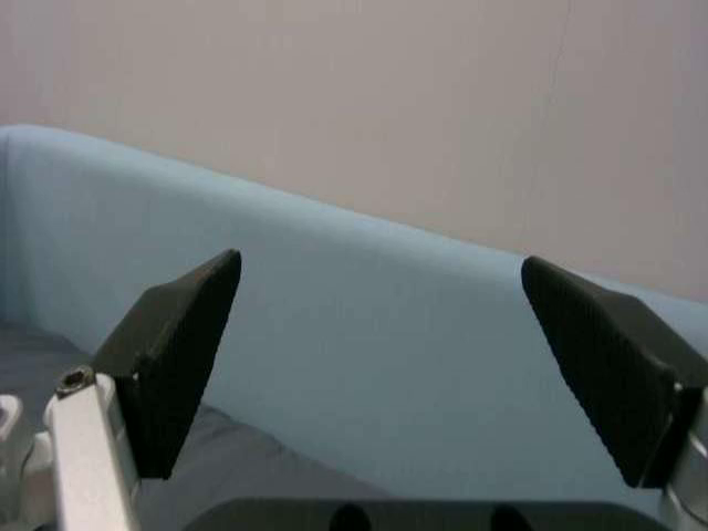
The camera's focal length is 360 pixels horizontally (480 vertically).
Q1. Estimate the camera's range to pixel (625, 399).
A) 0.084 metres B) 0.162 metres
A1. A

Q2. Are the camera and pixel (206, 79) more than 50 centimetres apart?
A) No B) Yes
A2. B

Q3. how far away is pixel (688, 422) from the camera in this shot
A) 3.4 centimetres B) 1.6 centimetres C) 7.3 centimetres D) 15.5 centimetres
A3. C

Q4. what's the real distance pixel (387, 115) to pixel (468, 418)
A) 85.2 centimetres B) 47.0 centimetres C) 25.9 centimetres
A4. B

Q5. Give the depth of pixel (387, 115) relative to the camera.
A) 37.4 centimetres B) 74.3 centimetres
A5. B

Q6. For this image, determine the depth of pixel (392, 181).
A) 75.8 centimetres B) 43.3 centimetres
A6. A

